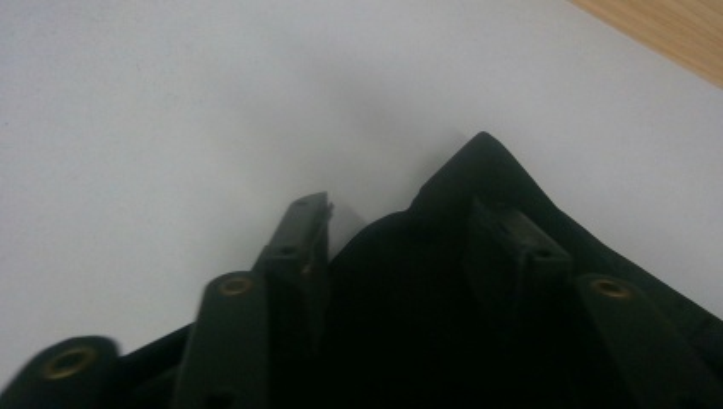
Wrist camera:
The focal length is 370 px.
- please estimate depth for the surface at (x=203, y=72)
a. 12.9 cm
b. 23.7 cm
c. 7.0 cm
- a
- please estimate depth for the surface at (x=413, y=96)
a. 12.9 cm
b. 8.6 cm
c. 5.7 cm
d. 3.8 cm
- a
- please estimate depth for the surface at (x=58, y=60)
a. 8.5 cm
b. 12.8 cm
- b
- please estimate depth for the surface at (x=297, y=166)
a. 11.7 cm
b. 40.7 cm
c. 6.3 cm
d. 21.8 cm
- a
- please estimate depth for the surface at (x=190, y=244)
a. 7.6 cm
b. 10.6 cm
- b
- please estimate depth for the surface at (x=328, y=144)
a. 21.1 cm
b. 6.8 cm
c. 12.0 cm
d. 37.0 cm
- c
